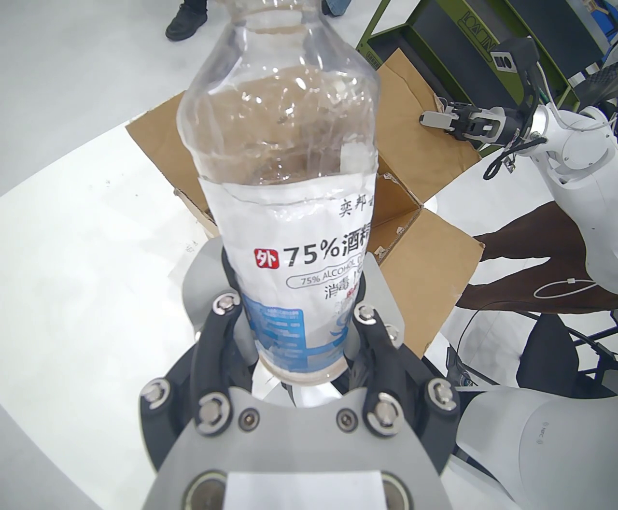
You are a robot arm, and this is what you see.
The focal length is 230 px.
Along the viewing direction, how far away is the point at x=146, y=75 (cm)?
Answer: 107.6 centimetres
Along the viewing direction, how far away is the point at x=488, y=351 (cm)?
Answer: 143.6 centimetres
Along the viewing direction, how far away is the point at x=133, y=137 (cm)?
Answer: 23.0 centimetres
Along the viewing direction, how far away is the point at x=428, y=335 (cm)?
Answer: 31.8 centimetres
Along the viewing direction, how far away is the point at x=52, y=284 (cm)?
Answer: 37.0 centimetres
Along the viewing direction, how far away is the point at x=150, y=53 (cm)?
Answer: 109.8 centimetres
